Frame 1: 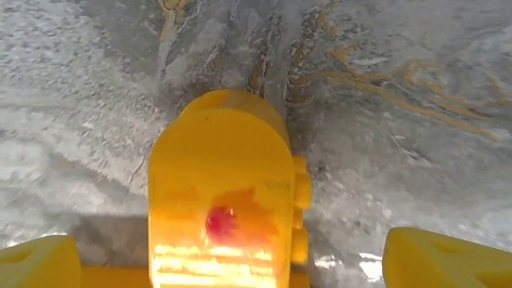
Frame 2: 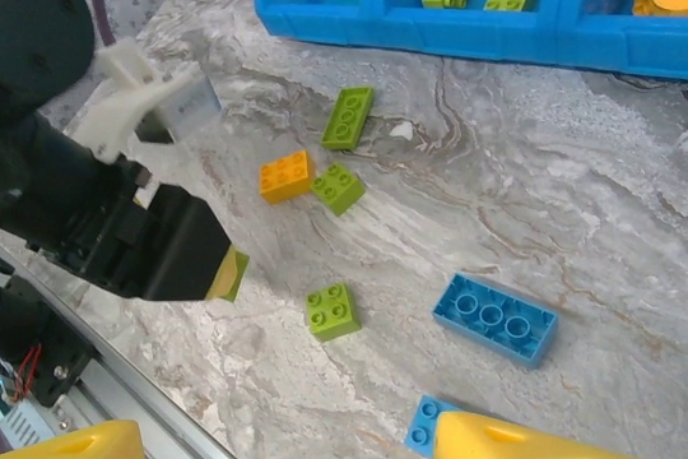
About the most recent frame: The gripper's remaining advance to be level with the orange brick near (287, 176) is 35 centimetres.
